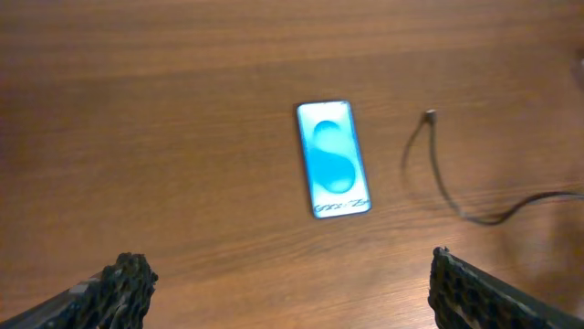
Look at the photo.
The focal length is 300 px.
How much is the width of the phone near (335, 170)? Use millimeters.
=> 77 mm
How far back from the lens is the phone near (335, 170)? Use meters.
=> 0.39 m
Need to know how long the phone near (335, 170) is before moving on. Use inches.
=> 6 in
